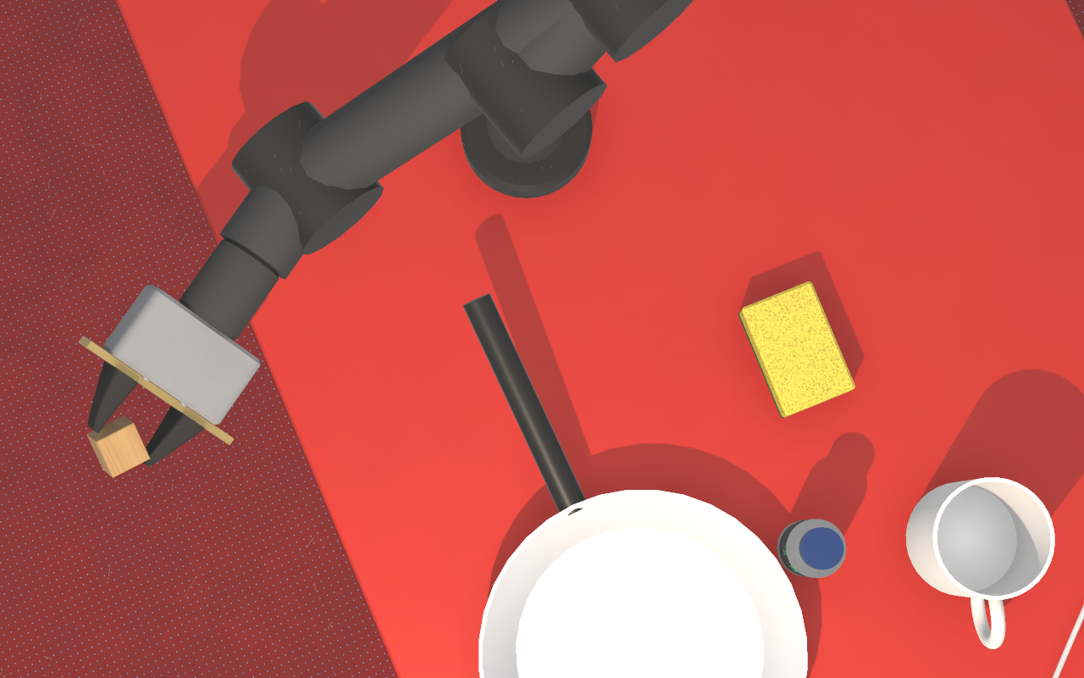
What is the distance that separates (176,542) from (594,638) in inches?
32.30

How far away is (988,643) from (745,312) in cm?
29.8

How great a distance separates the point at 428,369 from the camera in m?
1.450

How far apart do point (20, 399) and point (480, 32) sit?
107.1 centimetres

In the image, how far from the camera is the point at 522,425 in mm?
1392

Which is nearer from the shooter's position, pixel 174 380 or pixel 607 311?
pixel 174 380

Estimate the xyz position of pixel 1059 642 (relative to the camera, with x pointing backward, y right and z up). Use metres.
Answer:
(-1.428, 0.389, -0.228)

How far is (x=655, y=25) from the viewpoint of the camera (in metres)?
1.222

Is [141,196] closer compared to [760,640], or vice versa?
[760,640]

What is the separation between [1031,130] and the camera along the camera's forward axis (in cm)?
147.0

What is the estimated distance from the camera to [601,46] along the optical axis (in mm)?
1217

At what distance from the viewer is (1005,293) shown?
1.457 metres

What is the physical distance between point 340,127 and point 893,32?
448mm

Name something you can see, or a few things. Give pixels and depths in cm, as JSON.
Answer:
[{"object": "sponge", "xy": [796, 349], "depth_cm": 142.1}, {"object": "block", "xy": [118, 446], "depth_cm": 134.6}]

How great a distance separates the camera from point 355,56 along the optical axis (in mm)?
1476

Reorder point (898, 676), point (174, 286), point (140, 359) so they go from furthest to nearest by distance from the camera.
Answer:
point (174, 286) → point (898, 676) → point (140, 359)

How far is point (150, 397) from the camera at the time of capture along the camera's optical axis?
6.990ft

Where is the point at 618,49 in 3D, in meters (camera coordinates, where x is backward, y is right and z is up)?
(-1.202, 0.048, 0.183)
